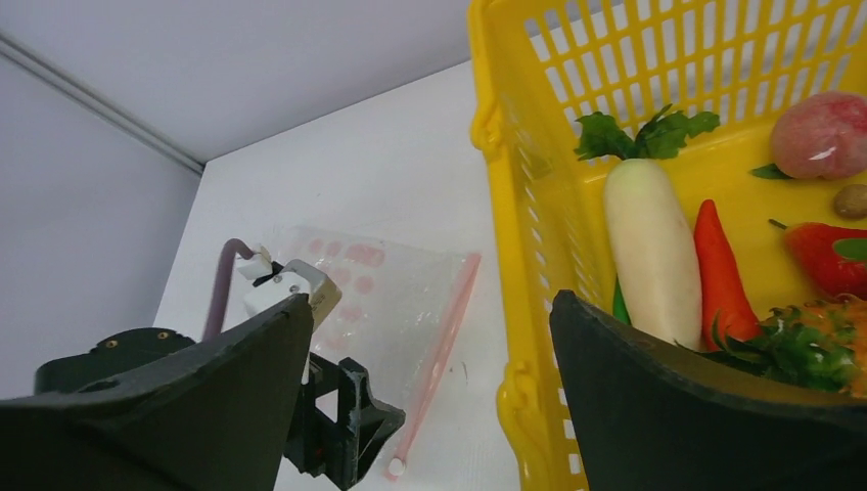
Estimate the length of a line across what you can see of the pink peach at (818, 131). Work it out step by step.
Real span ≈ 6.7 cm
Opposite edges: (818, 94), (818, 178)
Span in pixels = 178 - 94 = 84 px
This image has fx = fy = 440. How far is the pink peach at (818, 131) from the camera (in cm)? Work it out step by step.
Depth = focal length × real span / span in pixels = 440 × 6.7 / 84 = 35.1 cm
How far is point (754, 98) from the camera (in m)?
0.40
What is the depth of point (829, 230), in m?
0.34
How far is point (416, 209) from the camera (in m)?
0.61
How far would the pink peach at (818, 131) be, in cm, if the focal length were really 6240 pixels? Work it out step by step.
Depth = focal length × real span / span in pixels = 6240 × 6.7 / 84 = 497.7 cm
